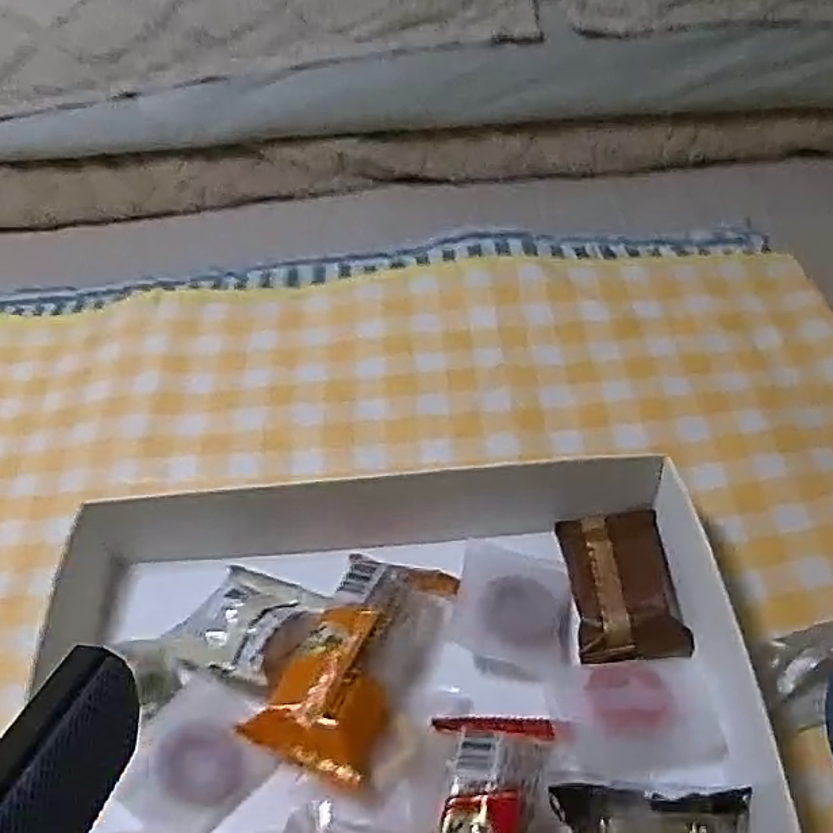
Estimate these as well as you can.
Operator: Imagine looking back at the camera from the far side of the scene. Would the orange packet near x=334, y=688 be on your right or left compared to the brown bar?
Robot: right
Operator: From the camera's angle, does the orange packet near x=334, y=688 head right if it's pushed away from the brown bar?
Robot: no
